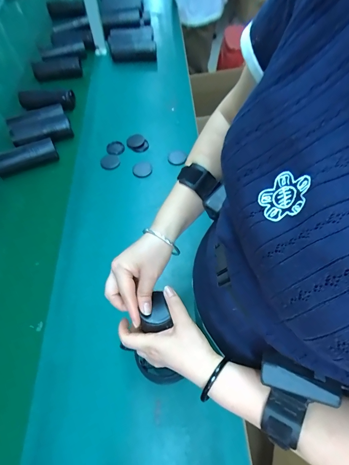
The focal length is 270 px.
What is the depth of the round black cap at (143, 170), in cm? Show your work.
Edges: (132, 170), (152, 170)
Actual span ≈ 5.3 cm
Span in the image = 152 - 132 = 20 px
Distance = focal length × actual span / span in the image = 270 × 5.3 / 20 = 71.5 cm
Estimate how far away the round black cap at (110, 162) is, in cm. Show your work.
Edges: (100, 162), (120, 162)
Actual span ≈ 5.4 cm
Span in the image = 120 - 100 = 20 px
Distance = focal length × actual span / span in the image = 270 × 5.4 / 20 = 72.9 cm
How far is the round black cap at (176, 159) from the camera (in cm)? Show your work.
Edges: (167, 158), (186, 157)
Actual span ≈ 5.1 cm
Span in the image = √((186 - 167)² + (158 - 157)²) = 19 px
Distance = focal length × actual span / span in the image = 270 × 5.1 / 19 = 72.5 cm
